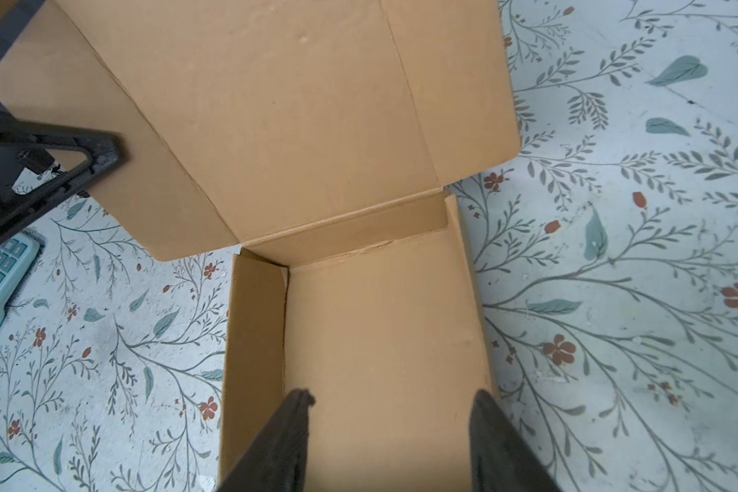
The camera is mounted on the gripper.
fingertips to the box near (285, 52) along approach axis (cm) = 10.9
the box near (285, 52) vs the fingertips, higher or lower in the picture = higher
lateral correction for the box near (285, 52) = left
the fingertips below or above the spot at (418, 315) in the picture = below
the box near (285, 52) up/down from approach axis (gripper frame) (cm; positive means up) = 7.8
